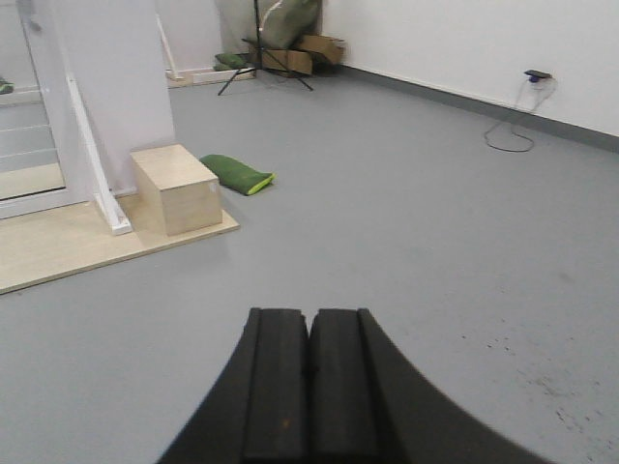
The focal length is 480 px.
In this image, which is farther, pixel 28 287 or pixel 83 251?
pixel 83 251

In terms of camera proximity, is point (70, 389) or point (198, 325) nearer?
point (70, 389)

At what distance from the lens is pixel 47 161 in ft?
6.818

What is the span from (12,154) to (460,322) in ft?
6.042

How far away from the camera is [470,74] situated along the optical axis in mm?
3498

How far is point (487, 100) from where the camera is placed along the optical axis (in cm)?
342.2

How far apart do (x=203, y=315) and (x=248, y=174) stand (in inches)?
39.70

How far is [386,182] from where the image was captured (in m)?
2.448

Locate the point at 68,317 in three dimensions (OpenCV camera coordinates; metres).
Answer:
(-0.758, 0.320, 1.514)

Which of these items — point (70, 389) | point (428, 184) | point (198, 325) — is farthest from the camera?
point (428, 184)

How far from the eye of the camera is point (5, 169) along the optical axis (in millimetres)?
1999

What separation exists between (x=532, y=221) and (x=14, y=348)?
1.954m

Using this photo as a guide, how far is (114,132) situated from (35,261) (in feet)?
2.205

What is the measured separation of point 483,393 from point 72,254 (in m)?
1.476

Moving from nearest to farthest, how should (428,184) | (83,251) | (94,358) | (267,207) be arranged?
1. (94,358)
2. (83,251)
3. (267,207)
4. (428,184)

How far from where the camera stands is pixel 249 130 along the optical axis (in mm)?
3224

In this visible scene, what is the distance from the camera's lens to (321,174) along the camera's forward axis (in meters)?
2.541

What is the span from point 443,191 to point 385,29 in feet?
7.559

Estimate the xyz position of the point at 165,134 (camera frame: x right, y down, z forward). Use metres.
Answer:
(-0.681, -0.381, 2.267)

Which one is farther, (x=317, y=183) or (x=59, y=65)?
(x=317, y=183)

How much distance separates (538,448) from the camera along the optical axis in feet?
3.578

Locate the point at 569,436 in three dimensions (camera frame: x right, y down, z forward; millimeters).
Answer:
(598, 513, 1122)

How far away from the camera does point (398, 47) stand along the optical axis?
13.243 ft
